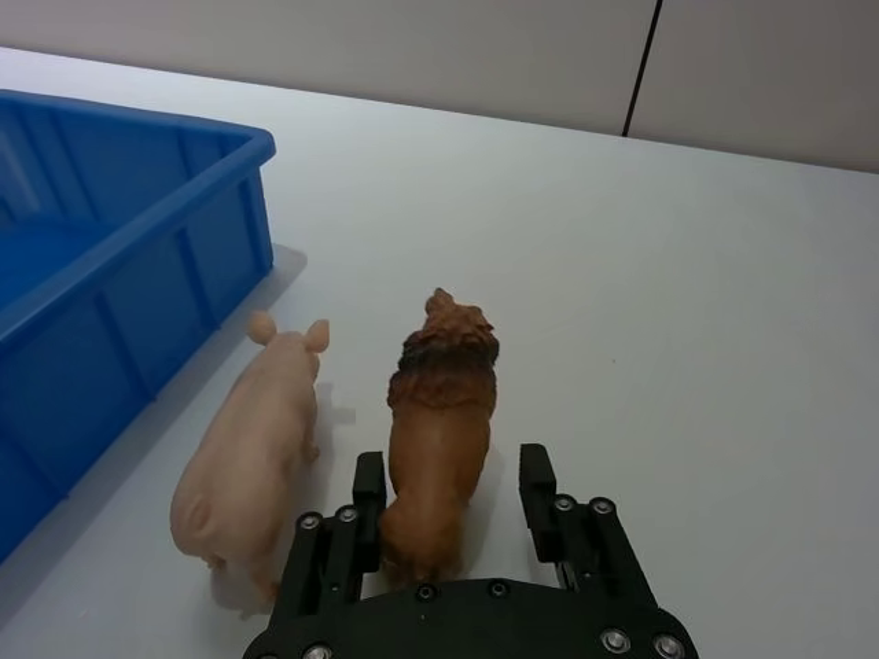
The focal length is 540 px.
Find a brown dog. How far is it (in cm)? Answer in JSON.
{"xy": [440, 398], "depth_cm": 15.8}
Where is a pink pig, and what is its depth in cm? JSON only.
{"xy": [263, 427], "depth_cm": 17.2}
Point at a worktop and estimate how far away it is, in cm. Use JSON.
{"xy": [701, 275], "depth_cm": 32.3}
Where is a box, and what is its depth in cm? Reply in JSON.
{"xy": [139, 294], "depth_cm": 20.6}
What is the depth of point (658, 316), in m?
0.292
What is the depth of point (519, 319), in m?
0.286
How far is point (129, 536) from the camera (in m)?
0.187
